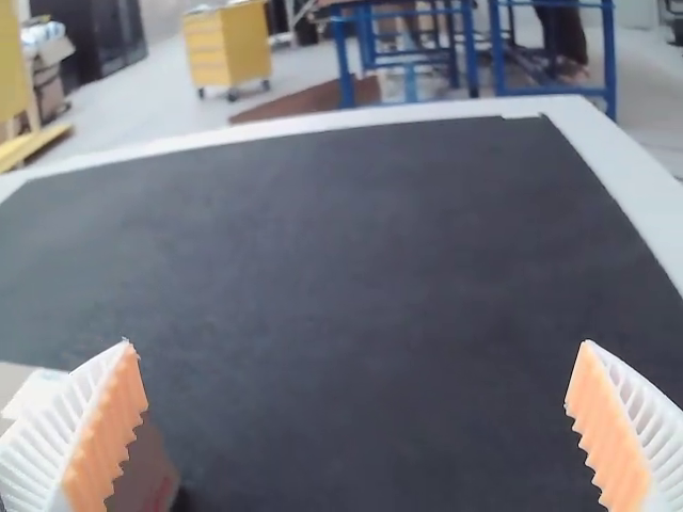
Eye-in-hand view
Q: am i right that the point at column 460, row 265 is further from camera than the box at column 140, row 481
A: Yes
